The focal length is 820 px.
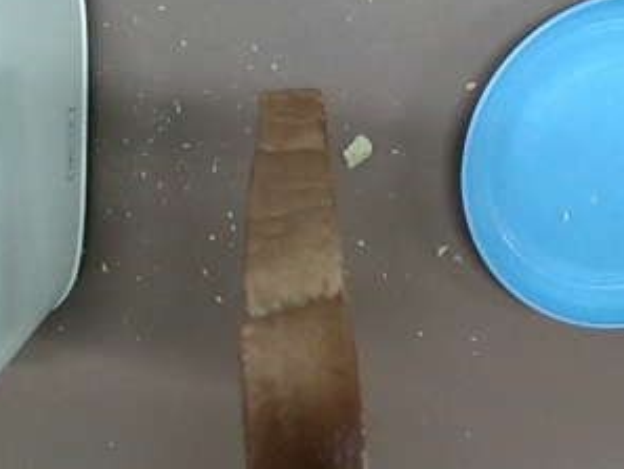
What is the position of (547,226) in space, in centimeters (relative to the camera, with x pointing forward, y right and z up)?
(48.2, 14.2, 0.5)

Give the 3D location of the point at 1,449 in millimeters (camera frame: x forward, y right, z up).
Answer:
(532, -199, -138)

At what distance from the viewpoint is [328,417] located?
0.13 metres

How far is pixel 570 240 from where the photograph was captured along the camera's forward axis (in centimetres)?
48.6

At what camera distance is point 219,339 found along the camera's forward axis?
1.677 feet

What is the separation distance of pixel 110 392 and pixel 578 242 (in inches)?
12.05

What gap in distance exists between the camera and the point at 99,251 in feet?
1.61

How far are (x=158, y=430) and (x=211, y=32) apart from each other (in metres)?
0.25

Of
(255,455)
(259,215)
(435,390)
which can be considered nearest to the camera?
(255,455)

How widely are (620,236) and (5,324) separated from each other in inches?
13.65

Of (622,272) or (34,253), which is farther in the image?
(622,272)

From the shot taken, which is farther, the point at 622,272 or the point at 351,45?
the point at 622,272

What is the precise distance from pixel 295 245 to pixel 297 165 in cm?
2.9

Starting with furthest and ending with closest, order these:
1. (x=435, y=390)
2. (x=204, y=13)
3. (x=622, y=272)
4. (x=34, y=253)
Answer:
(x=435, y=390) → (x=622, y=272) → (x=204, y=13) → (x=34, y=253)

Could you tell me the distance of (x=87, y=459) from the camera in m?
0.54

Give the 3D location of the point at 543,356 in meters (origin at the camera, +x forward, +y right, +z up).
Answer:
(0.518, 0.150, -0.079)

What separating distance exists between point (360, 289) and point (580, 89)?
0.18 metres

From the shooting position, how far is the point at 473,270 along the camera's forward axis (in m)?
0.50

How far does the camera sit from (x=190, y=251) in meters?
0.49

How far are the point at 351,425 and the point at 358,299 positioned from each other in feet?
1.23

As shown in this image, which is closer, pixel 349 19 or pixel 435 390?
pixel 349 19

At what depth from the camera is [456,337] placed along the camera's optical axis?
513 millimetres

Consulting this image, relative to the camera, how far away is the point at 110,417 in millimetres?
526
